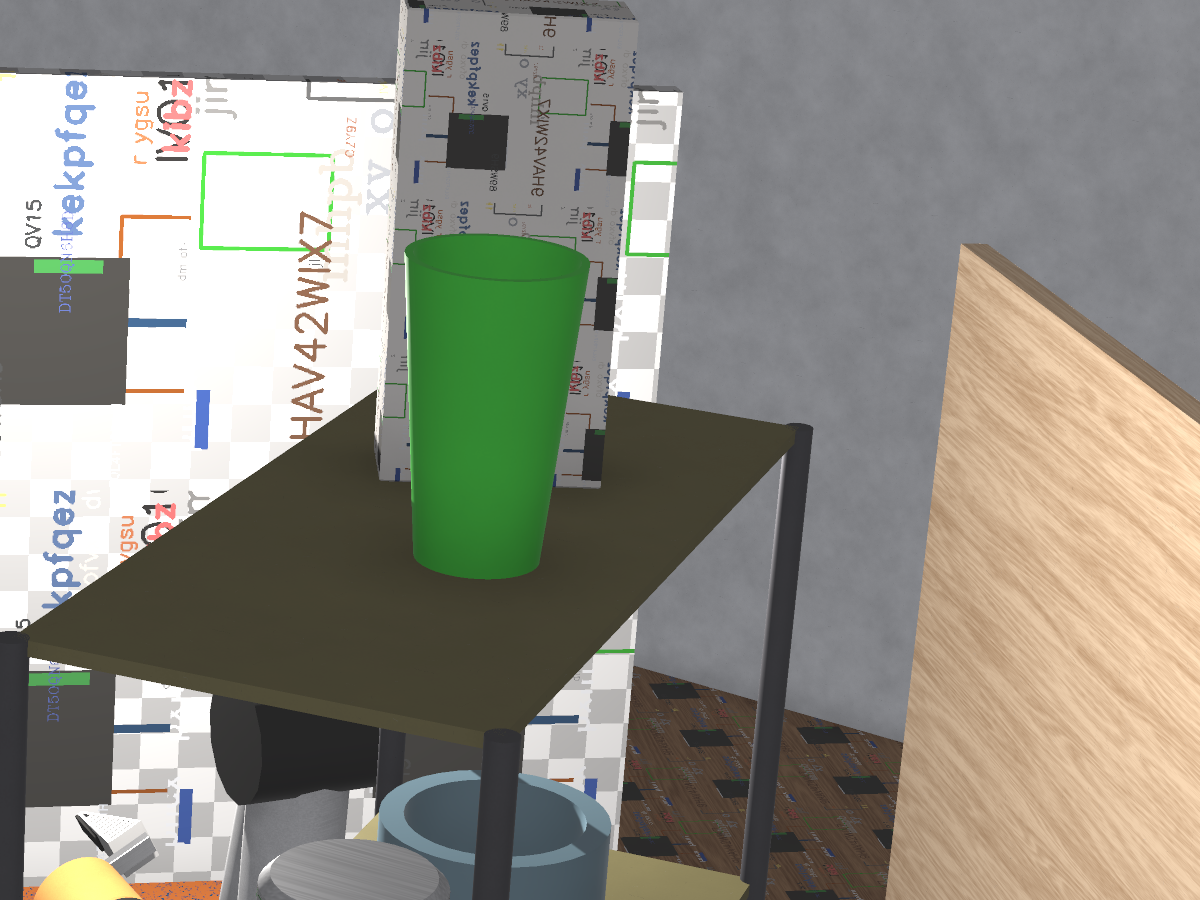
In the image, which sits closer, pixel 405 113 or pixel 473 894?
pixel 473 894

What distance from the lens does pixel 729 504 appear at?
126.6cm

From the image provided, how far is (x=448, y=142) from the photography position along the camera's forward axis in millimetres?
1214

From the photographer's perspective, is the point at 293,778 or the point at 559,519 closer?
the point at 559,519

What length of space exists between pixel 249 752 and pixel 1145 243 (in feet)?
9.485

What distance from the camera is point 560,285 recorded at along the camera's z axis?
1125mm

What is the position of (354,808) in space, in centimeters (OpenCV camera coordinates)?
(-17.7, 25.8, 235.0)

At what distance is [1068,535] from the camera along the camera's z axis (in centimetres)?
215.2

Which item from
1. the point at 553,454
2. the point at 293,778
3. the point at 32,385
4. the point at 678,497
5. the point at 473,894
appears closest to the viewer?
the point at 473,894

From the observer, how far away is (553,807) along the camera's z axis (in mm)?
1382

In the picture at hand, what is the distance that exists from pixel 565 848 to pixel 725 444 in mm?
177

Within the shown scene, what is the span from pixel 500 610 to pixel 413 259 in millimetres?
125

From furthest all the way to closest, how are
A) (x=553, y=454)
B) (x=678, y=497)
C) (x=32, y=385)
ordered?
(x=32, y=385)
(x=678, y=497)
(x=553, y=454)

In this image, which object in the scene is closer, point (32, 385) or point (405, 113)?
point (405, 113)

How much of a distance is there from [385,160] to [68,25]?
10.032 feet

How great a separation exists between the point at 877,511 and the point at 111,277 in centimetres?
253.9

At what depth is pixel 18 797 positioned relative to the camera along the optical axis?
108.4 cm

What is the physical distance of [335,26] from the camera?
192.44 inches

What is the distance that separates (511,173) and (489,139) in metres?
0.015

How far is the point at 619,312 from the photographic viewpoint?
2.278 m

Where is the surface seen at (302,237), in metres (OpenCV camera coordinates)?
(-0.201, -0.144, 2.206)

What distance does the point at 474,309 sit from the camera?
1.120 m

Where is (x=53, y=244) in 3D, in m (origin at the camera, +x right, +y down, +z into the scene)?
(-0.363, -0.136, 2.167)
